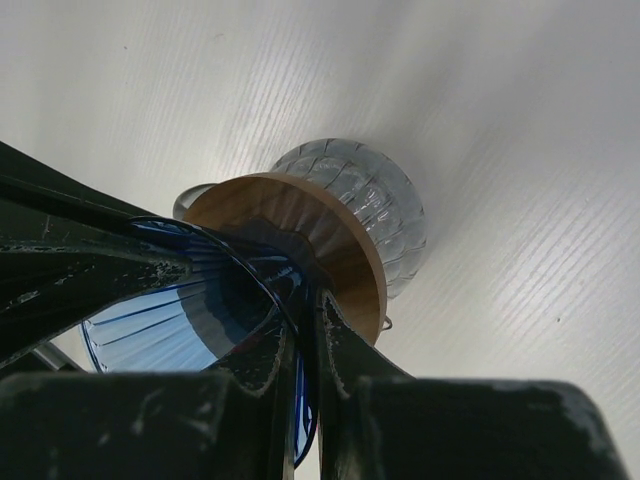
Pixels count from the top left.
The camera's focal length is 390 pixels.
Prompt: Point x=24, y=133 vs point x=507, y=321, which is nearer the lens?
Response: point x=507, y=321

Prompt: what is distance of point x=197, y=247 to the camera
Roughly is fine. Don't use digits.
Response: fourteen centimetres

Prompt: Depth to point x=124, y=397, please. Roughly is fine. Don't use digits.
Response: three centimetres

Prompt: What depth does the camera see point x=193, y=23 at? Roughly is fine. Don't use digits.
Response: twenty-six centimetres

Prompt: How far off is point x=487, y=160 from whoever took this picture? Roughly is fine. Don't use digits.
Response: twenty-one centimetres

Prompt: camera to point x=84, y=44 distance pls
Roughly is fine. Don't use digits.
Response: twenty-nine centimetres

Prompt: How much distance lies between point x=24, y=133 and point x=197, y=247, point to point? Roughly is fine. Don't use digits.
Response: thirty-two centimetres

Prompt: So how far is point x=84, y=44 from point x=487, y=160? Roughly is fine. Don't use digits.
Response: thirty centimetres

